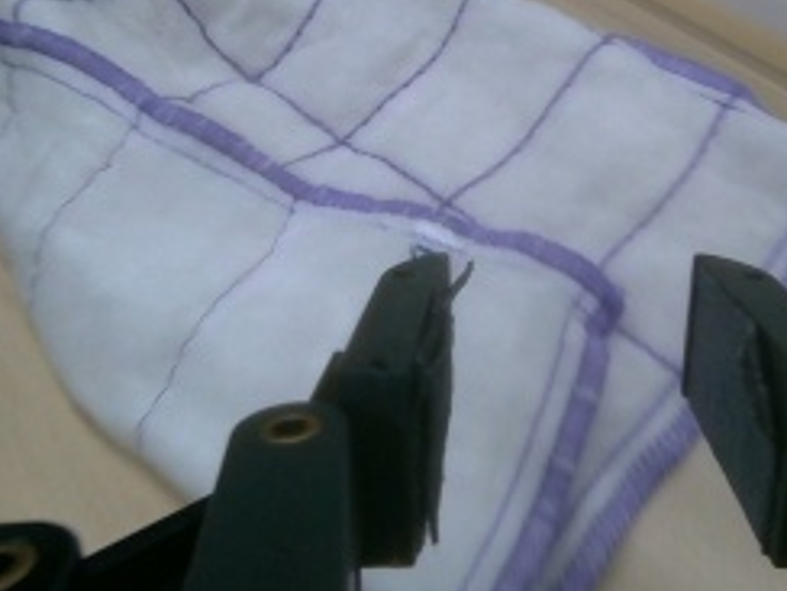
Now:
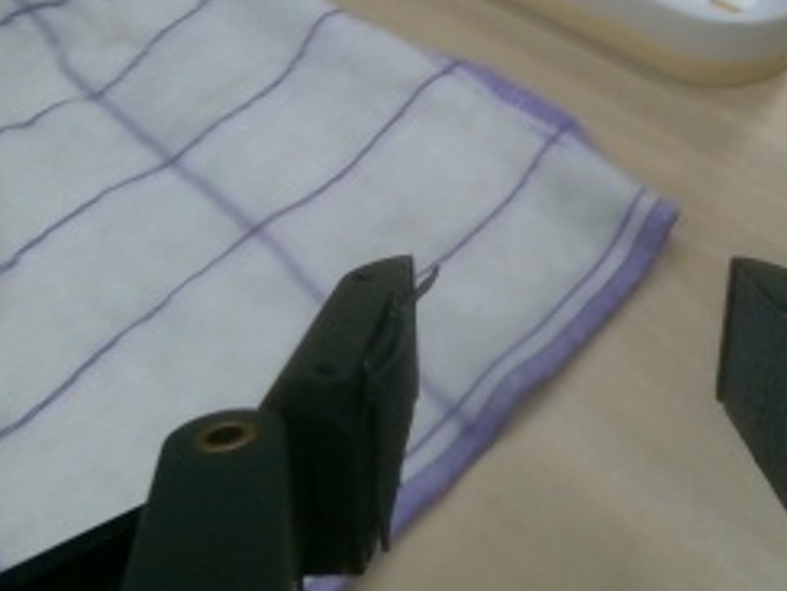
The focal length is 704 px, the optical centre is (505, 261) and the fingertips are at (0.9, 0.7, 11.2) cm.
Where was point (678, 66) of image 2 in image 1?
out of view
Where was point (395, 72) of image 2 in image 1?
[555, 41]
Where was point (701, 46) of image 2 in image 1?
out of view
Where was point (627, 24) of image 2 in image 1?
out of view
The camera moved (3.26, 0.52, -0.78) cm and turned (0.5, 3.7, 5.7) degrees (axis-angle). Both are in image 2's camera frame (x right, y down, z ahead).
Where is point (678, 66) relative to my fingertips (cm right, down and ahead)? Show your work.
Match in image 1: out of view, so can't triangulate
Depth by eye ≈ 22.2 cm
Right of the camera = (x − centre x) × depth / focal length = (678 − 505) × 22.2 / 704 = 5.5 cm
Down from the camera = (y − centre y) × depth / focal length = (66 − 261) × 22.2 / 704 = -6.1 cm
Offset = (right, down, depth) − fingertips = (5.5, -6.1, 22.2) − (0.9, 0.7, 11.2) = (4.6, -6.8, 11.0) cm
Between the fingers? no
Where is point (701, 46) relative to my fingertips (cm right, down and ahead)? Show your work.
Match in image 1: out of view, so can't triangulate
Depth by eye ≈ 21.3 cm
Right of the camera = (x − centre x) × depth / focal length = (701 − 505) × 21.3 / 704 = 5.9 cm
Down from the camera = (y − centre y) × depth / focal length = (46 − 261) × 21.3 / 704 = -6.5 cm
Offset = (right, down, depth) − fingertips = (5.9, -6.5, 21.3) − (0.9, 0.7, 11.2) = (5.0, -7.2, 10.1) cm
Between the fingers? no
